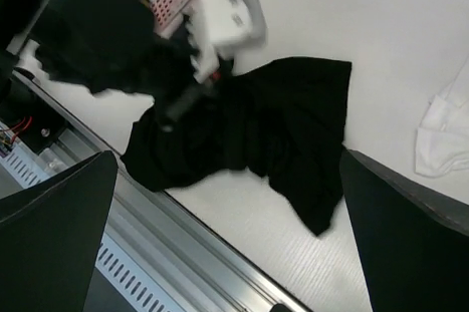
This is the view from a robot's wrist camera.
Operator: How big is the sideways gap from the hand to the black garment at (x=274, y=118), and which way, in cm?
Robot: 6.1 centimetres right
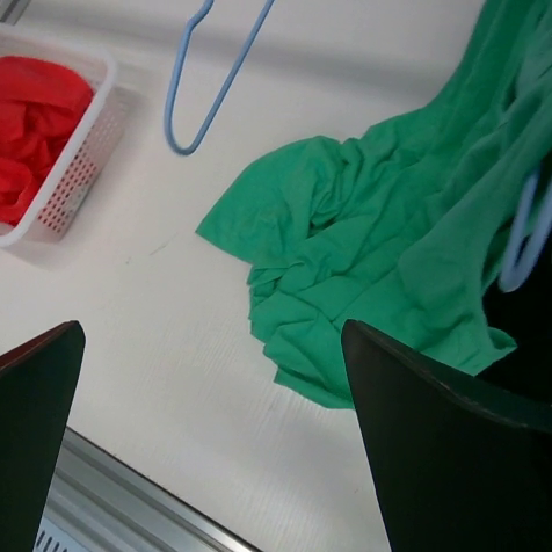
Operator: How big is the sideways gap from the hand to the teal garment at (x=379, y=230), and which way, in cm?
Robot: 16.3 centimetres right
